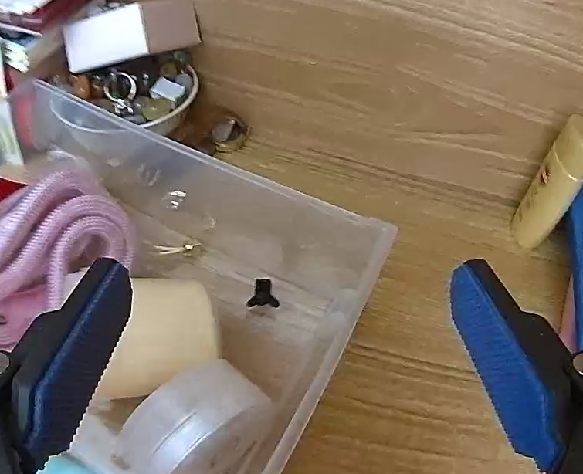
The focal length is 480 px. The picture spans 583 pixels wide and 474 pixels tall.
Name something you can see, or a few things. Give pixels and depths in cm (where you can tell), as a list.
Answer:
- bin (296, 202): 24.0 cm
- rope (42, 241)

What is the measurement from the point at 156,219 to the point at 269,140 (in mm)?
121

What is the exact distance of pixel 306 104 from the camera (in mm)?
352

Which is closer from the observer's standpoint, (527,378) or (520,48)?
(527,378)

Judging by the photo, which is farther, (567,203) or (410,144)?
(410,144)

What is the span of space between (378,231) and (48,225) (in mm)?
166

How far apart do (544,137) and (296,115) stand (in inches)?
7.56

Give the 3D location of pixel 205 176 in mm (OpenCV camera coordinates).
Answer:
(-48, -33, 259)

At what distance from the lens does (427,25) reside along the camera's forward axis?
28.2cm

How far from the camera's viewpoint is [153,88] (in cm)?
31.0

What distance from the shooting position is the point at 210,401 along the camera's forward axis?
175 mm

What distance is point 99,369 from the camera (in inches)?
3.65

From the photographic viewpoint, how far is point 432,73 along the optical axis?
1.003ft

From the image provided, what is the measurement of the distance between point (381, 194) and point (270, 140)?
10.0 cm

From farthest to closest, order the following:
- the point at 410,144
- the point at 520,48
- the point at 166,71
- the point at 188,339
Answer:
the point at 410,144, the point at 166,71, the point at 520,48, the point at 188,339

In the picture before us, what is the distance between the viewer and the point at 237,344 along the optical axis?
265 millimetres

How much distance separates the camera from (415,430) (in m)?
0.24

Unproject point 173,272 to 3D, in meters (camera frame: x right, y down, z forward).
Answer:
(-0.072, 0.023, 0.289)
